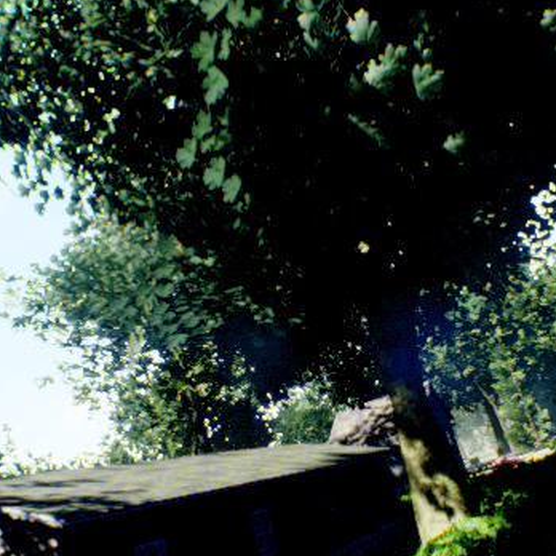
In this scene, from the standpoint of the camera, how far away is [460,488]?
14.9 metres

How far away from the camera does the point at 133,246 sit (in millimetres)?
18760

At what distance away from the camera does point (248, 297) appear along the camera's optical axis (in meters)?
11.9

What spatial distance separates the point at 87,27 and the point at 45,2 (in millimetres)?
2838

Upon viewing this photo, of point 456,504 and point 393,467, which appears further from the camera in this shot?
point 393,467

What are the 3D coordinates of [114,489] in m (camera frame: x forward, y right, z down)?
(14.11, -4.54, 6.02)

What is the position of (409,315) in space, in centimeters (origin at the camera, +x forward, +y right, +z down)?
(1789, 477, 145)

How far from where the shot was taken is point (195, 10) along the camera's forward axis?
33.7 feet

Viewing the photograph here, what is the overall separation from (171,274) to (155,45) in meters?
7.34

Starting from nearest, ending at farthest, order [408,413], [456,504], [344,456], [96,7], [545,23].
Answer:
1. [96,7]
2. [545,23]
3. [456,504]
4. [408,413]
5. [344,456]

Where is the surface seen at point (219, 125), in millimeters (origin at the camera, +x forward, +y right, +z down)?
(10255, -1010, -2719)

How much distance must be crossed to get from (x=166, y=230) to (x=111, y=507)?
24.8 ft

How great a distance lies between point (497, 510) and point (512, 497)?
2.13 meters

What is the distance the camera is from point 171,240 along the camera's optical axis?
16.7m

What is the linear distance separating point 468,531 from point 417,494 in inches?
190

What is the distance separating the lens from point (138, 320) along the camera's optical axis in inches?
668

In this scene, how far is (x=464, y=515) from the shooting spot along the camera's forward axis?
1426 centimetres

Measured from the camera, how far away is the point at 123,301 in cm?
1572

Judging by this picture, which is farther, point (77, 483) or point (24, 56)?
point (77, 483)

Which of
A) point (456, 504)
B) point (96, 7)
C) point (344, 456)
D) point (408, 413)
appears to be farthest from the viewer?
point (344, 456)

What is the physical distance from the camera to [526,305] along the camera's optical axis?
1947 inches

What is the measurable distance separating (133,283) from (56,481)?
6.77 m
